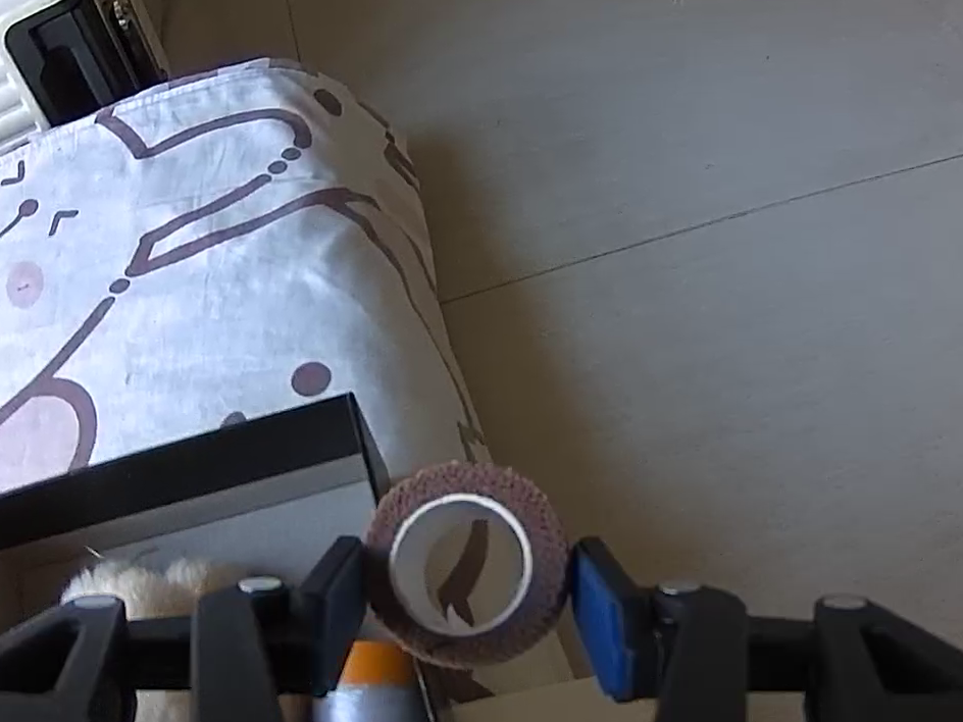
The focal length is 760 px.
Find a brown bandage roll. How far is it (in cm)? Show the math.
Pixel: (450, 496)
Opposite edges: (467, 463), (467, 667)
Size in pixels = 667 - 463 = 204 px
Physical size ≈ 3.3 cm
Depth = focal length · physical size / size in pixels = 760 · 3.3 / 204 = 12.3 cm
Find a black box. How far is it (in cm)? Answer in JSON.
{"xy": [268, 491], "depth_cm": 30.3}
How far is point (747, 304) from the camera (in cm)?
56.1
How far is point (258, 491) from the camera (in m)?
0.303
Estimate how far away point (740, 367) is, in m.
0.531
